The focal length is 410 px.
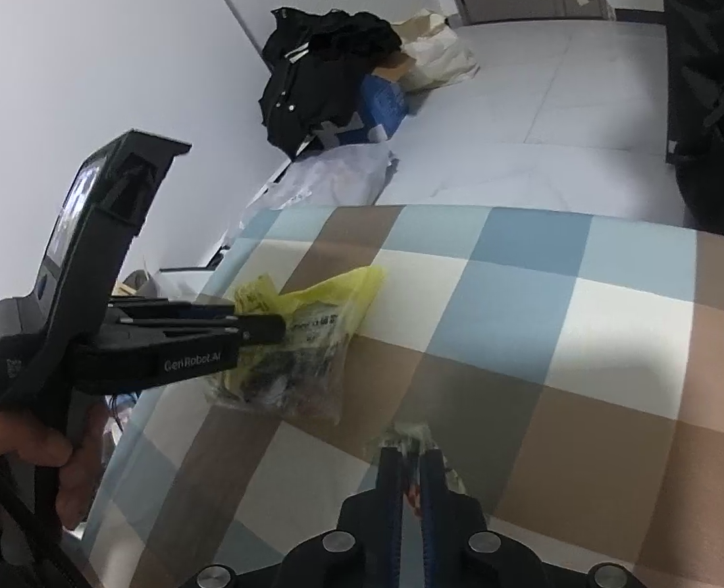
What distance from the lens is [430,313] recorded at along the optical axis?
0.210 meters

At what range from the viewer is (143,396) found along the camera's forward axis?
0.290 meters

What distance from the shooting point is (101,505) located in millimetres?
241

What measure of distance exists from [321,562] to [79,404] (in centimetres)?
12.5

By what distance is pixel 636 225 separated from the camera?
183 mm

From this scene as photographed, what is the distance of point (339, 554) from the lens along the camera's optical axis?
0.222 ft

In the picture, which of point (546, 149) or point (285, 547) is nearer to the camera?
point (285, 547)

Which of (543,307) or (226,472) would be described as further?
(226,472)

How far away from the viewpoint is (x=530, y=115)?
3.417 feet

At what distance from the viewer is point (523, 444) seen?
0.485 ft

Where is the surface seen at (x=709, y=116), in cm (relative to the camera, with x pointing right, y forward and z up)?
(26.2, 20.9, 15.7)

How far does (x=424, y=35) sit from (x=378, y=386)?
4.813 feet

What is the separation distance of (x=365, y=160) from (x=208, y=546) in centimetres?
98.1

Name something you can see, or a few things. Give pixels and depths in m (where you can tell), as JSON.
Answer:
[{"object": "bag", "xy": [330, 307], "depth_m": 0.243}, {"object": "small crumpled wrapper", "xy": [412, 436]}]

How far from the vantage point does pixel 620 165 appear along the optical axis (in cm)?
77.4

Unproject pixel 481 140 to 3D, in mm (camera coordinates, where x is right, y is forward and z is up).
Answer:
(318, 1046, 438)

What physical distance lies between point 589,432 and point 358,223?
205 mm

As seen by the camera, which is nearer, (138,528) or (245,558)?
(245,558)
